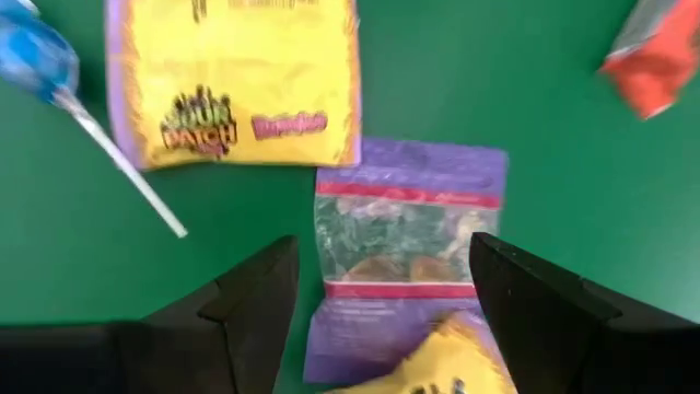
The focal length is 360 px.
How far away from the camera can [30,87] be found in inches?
4.06

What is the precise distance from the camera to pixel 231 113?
0.116m

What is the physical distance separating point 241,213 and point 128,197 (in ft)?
0.125

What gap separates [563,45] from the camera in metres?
0.145

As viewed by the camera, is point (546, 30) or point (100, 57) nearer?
point (100, 57)

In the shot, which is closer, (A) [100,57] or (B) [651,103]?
(A) [100,57]

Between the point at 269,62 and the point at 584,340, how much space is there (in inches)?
4.39

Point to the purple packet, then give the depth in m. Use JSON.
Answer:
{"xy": [407, 243], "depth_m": 0.135}

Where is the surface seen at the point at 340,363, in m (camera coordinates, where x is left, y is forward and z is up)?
(0.003, 0.128, -0.060)

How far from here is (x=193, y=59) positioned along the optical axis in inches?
4.43

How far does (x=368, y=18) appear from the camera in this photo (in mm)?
131

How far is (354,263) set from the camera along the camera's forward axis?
13.1cm

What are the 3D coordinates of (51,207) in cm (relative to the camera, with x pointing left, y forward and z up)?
(9.9, 11.7, -0.3)

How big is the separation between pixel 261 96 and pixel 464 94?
0.253 feet

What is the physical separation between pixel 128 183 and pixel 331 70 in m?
0.080

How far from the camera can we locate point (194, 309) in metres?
0.063

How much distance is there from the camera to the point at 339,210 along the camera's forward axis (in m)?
0.131

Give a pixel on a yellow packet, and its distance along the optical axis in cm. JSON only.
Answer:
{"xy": [232, 82], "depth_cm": 11.5}
